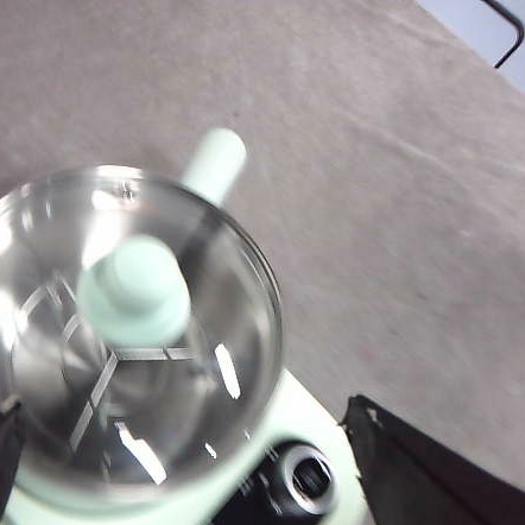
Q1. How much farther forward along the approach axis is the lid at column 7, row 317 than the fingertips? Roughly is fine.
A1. 122 millimetres

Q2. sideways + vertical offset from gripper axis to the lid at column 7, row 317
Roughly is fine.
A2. left: 83 millimetres, then down: 30 millimetres

